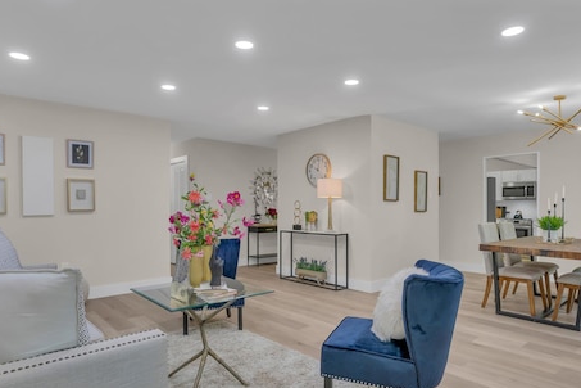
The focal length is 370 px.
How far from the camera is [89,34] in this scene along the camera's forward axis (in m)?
2.66

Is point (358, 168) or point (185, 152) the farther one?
point (185, 152)

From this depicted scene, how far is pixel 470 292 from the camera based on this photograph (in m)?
4.88

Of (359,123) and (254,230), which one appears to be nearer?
(359,123)

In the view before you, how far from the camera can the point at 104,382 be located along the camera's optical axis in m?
1.16

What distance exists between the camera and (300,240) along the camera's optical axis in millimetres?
5810

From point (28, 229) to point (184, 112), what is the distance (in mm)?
2252

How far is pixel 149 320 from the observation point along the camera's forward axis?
3.69 metres

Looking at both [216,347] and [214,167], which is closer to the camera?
[216,347]

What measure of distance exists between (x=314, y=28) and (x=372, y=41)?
486mm

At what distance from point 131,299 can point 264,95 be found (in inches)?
116

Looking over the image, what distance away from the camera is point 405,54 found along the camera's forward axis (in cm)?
300

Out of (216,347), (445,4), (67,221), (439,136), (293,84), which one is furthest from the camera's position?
(439,136)

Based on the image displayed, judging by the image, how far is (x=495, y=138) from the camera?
6241 millimetres

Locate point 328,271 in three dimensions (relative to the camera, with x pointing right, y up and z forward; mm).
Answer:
(571, -1147, 5372)

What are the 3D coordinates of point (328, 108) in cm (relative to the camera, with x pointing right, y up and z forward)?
(49, 107, 465)

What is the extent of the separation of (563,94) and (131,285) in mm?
5616

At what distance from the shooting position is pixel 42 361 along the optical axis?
1085mm

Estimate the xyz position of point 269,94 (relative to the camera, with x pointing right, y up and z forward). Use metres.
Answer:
(-0.22, 1.08, 4.06)

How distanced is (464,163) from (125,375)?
6.68 meters

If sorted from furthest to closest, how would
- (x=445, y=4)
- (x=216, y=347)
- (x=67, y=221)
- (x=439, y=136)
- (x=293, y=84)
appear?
1. (x=439, y=136)
2. (x=67, y=221)
3. (x=293, y=84)
4. (x=216, y=347)
5. (x=445, y=4)

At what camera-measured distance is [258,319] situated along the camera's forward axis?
3.70 metres

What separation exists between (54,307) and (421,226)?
542 centimetres
